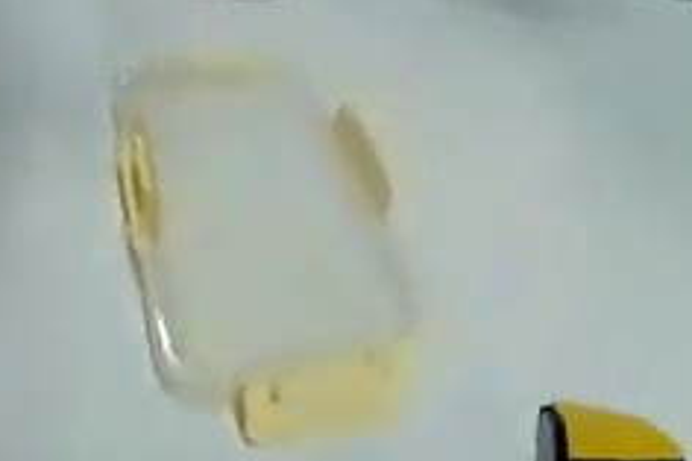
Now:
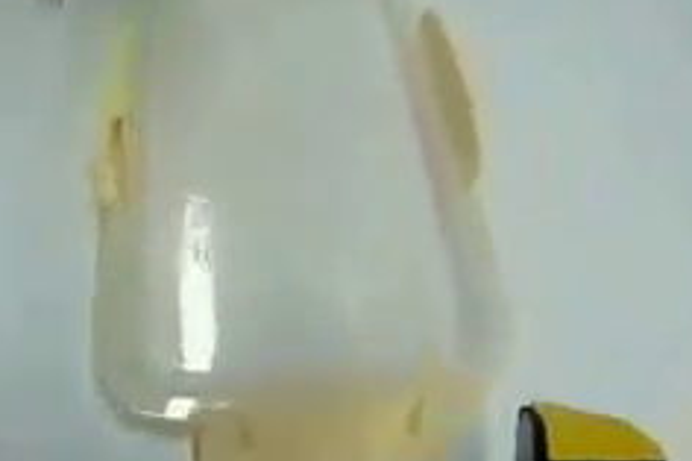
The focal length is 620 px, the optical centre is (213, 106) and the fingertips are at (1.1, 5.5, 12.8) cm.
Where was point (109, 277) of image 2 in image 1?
[153, 297]
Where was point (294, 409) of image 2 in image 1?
[303, 372]
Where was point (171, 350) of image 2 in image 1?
[210, 341]
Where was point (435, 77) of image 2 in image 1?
[350, 149]
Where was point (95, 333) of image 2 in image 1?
[151, 338]
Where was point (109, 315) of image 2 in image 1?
[163, 320]
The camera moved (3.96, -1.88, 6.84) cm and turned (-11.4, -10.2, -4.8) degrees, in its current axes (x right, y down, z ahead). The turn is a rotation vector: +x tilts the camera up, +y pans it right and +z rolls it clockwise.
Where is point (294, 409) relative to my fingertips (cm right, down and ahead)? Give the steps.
Match in image 1: (303, 372)
Lens distortion: large, but it has little effect on this depth
Without the rotation = (303, 372) rotated by (11.4, 10.2, 4.8) degrees = (393, 254)
Shift in y = 254 - 409 = -155 px
Pixels from centre = 254 - 106 = 148 px
Depth = (focal length * move down - pixels from centre * move ahead) / shift = (620 * (-1.88) - 148 * 6.84) / (-155) = (-1165.6 - 1012.32) / (-155) = -2177.92 / (-155) = 14.1 cm
Right of the camera ~ 2.0 cm
Down from the camera ~ 7.6 cm
Offset = (right, down, depth) - fingertips = (2.0, 7.6, 14.1) - (1.1, 5.5, 12.8) = (0.9, 2.1, 1.3) cm
Is that point where the fingertips would close? no
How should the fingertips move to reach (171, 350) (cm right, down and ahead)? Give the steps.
Match in image 1: (210, 341)
Lens distortion: large, but it has little effect on this depth
Without the rotation = (210, 341) rotated by (11.4, 10.2, 4.8) degrees = (305, 214)
Shift in y = 214 - 350 = -136 px
Pixels from centre = 214 - 106 = 108 px
Depth = (focal length * move down - pixels from centre * move ahead) / shift = (620 * (-1.88) - 108 * 6.84) / (-136) = (-1165.6 - 738.72) / (-136) = -1904.32 / (-136) = 14.0 cm
Right of the camera ~ -1.0 cm
Down from the camera ~ 5.9 cm
Offset = (right, down, depth) - fingertips = (-1.0, 5.9, 14.0) - (1.1, 5.5, 12.8) = (-2.1, 0.4, 1.2) cm
Is that point where the fingertips would close? maybe
